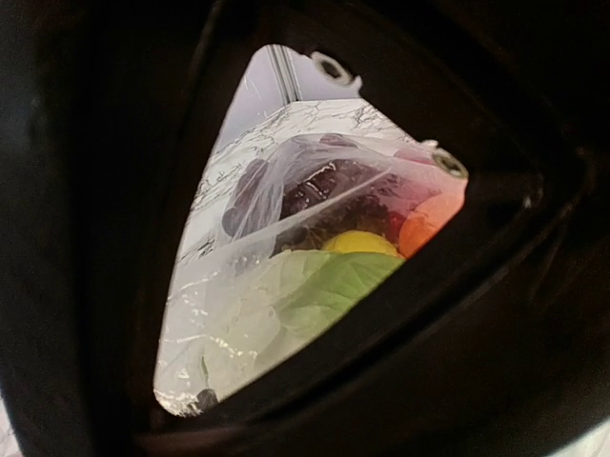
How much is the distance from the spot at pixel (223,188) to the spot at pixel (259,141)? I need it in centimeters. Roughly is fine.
14 cm
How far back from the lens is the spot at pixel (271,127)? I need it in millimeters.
575 mm
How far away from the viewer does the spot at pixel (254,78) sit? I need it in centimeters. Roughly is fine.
62 cm
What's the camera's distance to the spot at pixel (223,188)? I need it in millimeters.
428 mm
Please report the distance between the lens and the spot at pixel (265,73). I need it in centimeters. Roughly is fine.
64 cm
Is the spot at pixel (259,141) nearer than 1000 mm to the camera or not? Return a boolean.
True
